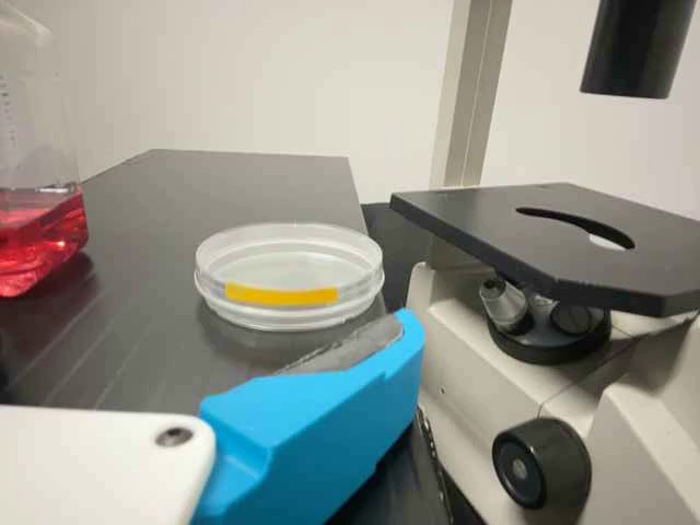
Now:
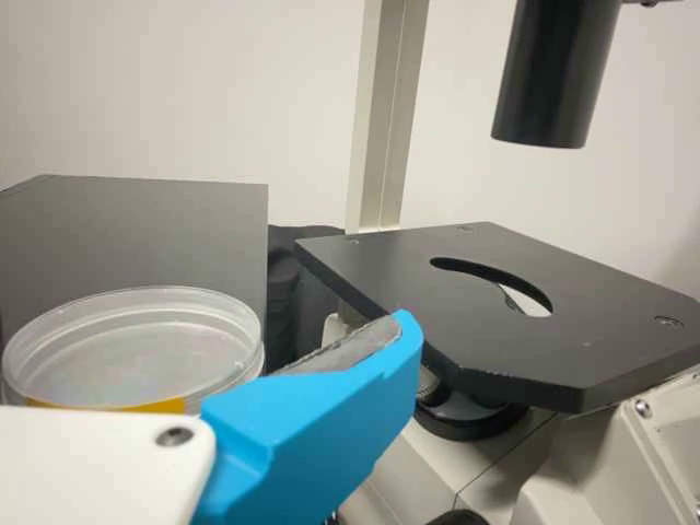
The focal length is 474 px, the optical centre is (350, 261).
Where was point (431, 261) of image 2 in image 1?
[517, 210]
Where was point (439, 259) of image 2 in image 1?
[524, 208]
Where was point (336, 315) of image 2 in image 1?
[424, 263]
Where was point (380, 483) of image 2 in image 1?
[463, 406]
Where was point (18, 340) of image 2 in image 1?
[202, 252]
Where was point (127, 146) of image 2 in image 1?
[210, 128]
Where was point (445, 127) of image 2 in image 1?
[513, 103]
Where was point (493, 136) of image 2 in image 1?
[582, 90]
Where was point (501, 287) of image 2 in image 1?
[586, 229]
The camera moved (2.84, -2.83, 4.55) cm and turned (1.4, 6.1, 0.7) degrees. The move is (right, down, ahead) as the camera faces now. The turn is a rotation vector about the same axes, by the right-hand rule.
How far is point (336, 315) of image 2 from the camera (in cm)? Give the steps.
Same point in image 1: (424, 263)
Lens distortion: small
With the camera's turn undone = (424, 263) rotated by (-1.4, -6.1, -0.7) degrees = (373, 274)
Parallax in y = 274 − 315 = -41 px
Pixels from centre = 274 − 261 = 13 px
Depth = (focal length × move down − pixels from centre × move ahead) / parallax = (474 × (-2.83) − 13 × 4.55) / (-41) = (-1341.42 − 59.15) / (-41) = -1400.57 / (-41) = 34.2 cm
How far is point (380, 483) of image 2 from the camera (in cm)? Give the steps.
Same point in image 1: (463, 406)
Lens distortion: small
With the camera's turn undone = (463, 406) rotated by (-1.4, -6.1, -0.7) degrees = (413, 415)
Parallax in y = 415 − 483 = -68 px
Pixels from centre = 415 − 261 = 154 px
Depth = (focal length × move down − pixels from centre × move ahead) / parallax = (474 × (-2.83) − 154 × 4.55) / (-68) = (-1341.42 − 700.7) / (-68) = -2042.12 / (-68) = 30.0 cm
